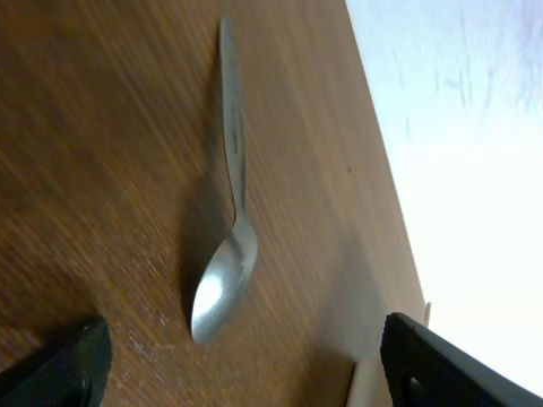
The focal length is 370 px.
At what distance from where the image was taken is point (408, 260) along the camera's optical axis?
41.2 centimetres

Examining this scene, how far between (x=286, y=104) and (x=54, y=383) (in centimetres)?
16.6

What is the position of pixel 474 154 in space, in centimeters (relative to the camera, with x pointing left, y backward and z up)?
(-18.2, -33.9, 4.4)

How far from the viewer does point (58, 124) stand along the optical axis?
9.2cm

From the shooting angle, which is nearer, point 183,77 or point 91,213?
point 91,213

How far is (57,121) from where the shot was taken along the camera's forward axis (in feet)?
0.300

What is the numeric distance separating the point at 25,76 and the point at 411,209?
0.382 m

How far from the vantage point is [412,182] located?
382 mm

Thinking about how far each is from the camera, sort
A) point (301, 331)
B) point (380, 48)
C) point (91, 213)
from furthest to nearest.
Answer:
1. point (380, 48)
2. point (301, 331)
3. point (91, 213)

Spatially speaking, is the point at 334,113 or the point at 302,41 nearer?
the point at 302,41

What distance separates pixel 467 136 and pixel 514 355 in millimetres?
321

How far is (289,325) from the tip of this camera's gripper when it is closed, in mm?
93

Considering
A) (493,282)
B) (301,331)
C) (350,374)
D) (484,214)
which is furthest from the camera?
(493,282)

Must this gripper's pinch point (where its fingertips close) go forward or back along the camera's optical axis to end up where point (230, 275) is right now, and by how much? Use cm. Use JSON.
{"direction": "forward", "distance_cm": 4.1}

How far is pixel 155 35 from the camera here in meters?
0.123

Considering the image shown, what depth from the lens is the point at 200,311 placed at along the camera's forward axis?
0.419ft

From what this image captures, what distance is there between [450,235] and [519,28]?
209 mm

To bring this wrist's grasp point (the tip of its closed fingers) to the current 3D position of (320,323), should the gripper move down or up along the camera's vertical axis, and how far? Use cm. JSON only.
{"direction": "down", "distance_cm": 3.5}

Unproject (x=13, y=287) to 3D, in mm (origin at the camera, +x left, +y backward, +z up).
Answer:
(59, -80, -19)

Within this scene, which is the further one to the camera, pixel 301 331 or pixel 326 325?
pixel 326 325

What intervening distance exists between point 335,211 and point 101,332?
7.05 inches

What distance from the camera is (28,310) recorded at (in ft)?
0.270

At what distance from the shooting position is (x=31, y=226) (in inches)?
3.32

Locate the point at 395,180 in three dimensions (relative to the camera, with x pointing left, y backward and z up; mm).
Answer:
(-127, -388, 24)

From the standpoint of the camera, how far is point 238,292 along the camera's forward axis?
0.144 meters

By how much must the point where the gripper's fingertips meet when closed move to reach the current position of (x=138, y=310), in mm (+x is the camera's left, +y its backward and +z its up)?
(33, -13, 2)

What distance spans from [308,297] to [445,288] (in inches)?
12.55
